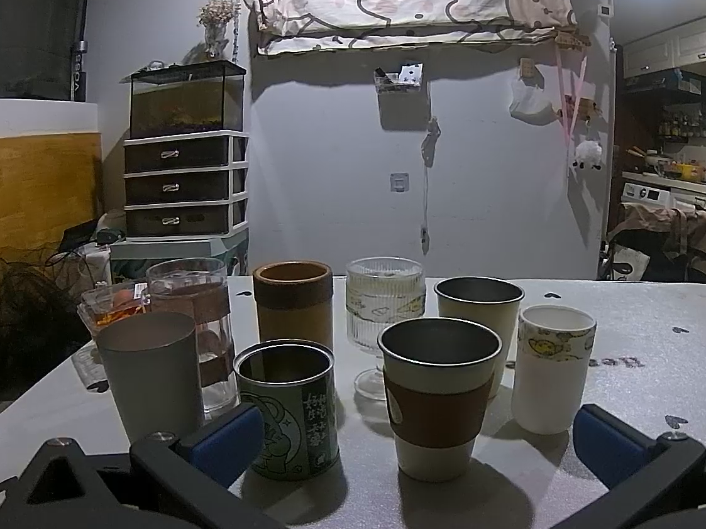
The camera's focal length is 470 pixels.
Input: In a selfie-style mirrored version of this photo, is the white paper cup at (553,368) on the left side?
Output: Yes
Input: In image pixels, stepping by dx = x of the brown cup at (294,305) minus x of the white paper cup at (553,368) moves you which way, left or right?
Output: Left
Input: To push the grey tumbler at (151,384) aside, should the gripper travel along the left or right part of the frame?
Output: Left
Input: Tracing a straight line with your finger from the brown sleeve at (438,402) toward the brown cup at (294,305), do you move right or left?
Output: Left
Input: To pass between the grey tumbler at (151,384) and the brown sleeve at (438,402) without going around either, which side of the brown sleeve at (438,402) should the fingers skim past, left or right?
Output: Left
